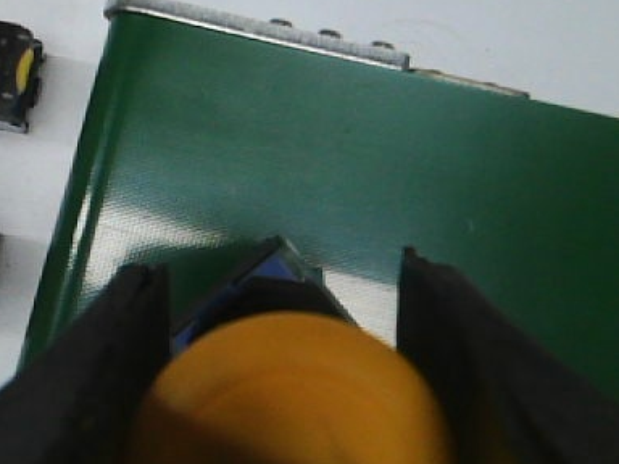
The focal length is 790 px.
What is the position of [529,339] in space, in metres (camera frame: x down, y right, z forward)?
(0.013, 0.027, 0.101)

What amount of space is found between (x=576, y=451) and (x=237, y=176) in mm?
133

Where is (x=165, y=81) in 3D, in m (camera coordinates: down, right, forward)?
(-0.038, -0.037, 0.197)

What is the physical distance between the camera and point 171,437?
0.326 ft

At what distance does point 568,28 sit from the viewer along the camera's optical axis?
283 millimetres

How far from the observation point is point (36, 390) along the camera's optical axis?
85mm

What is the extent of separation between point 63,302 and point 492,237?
0.107 m

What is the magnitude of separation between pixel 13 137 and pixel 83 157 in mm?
76

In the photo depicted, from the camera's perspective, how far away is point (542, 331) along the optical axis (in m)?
0.203

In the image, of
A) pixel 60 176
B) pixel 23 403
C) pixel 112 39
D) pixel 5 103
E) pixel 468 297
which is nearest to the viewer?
pixel 23 403

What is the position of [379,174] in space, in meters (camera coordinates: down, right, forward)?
(-0.015, 0.018, 0.201)

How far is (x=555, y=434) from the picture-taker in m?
0.079

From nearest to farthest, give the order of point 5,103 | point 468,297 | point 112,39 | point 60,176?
point 468,297
point 112,39
point 5,103
point 60,176

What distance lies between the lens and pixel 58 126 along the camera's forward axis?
26.1 centimetres

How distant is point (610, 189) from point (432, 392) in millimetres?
115

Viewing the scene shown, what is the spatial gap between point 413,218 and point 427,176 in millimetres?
11

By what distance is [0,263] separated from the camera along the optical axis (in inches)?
10.10

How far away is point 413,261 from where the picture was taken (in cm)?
12.9

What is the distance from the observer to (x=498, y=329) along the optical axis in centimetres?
10.2

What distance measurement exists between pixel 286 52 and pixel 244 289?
0.067 metres

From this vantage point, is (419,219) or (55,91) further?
(55,91)
